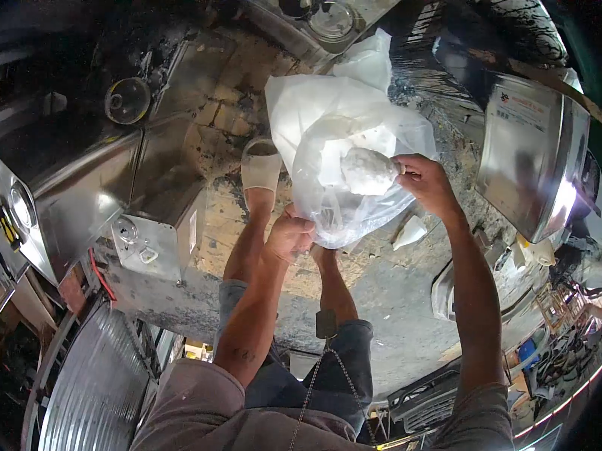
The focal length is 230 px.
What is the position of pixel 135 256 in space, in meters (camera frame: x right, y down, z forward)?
(-0.502, 0.099, 0.572)

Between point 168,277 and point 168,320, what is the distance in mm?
910

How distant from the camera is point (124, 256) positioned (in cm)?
57.1

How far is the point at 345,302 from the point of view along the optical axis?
69.1 centimetres

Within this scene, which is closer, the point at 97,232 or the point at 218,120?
the point at 218,120

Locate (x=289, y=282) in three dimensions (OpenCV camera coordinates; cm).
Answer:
(-5.1, 27.0, 107.4)

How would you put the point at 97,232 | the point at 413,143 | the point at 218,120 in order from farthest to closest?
the point at 97,232
the point at 218,120
the point at 413,143

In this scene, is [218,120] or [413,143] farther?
[218,120]

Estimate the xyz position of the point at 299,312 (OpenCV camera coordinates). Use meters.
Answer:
(-0.005, 0.478, 1.209)

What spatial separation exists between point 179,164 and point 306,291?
0.811 meters

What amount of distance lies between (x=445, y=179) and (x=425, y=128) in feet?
0.493

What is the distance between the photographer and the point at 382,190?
1.207ft

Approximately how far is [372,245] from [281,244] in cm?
64.2

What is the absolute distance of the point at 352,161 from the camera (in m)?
0.368

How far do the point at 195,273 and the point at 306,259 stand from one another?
1.755 ft

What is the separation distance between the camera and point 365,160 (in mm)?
360

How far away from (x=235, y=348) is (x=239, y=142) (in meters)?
0.606

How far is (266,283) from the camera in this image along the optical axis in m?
0.389

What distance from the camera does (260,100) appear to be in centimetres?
60.7

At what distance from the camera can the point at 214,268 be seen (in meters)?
0.981

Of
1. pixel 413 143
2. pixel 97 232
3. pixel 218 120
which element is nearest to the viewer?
pixel 413 143

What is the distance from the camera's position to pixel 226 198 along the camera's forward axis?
0.803 metres
